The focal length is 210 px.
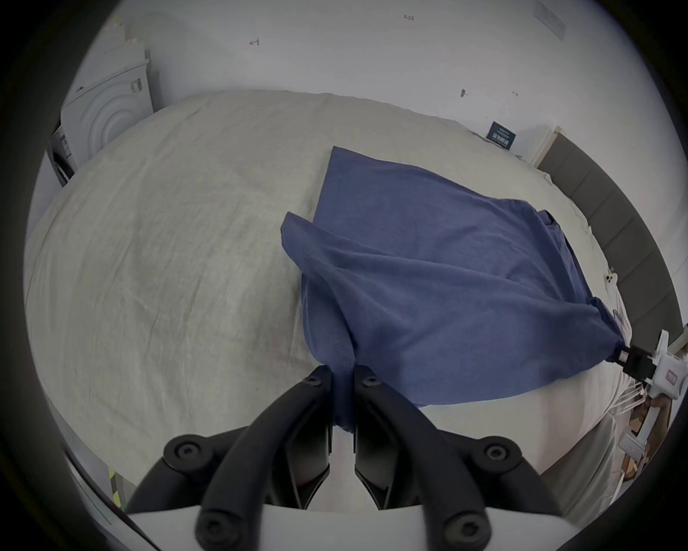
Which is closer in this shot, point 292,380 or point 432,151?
point 292,380

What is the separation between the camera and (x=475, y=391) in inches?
5.72

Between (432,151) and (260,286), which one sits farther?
(432,151)

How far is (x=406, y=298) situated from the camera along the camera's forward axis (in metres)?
0.174

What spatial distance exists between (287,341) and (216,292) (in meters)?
0.075

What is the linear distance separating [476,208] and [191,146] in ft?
1.708

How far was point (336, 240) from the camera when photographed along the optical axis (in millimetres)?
189

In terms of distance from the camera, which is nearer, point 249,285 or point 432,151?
point 249,285

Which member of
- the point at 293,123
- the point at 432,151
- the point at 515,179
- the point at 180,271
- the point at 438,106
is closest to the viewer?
the point at 180,271

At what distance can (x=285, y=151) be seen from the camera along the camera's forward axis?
28.3 cm

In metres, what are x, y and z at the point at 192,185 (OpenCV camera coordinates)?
(-0.208, -0.123, 0.220)

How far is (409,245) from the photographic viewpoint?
21.1 centimetres

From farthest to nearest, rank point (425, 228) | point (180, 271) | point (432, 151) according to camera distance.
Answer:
point (432, 151)
point (425, 228)
point (180, 271)

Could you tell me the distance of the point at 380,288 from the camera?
0.564 feet

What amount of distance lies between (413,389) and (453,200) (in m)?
0.273

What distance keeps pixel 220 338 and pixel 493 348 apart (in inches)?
9.74

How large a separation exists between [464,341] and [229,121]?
0.590 meters

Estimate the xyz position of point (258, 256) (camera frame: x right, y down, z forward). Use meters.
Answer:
(-0.078, -0.018, 0.182)

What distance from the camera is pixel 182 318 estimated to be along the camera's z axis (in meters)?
0.140

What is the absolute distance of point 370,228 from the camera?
0.215 m

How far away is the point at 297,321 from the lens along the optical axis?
6.25 inches

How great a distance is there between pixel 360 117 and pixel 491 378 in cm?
59.3

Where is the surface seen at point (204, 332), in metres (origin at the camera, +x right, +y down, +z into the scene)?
(-0.111, 0.045, 0.139)
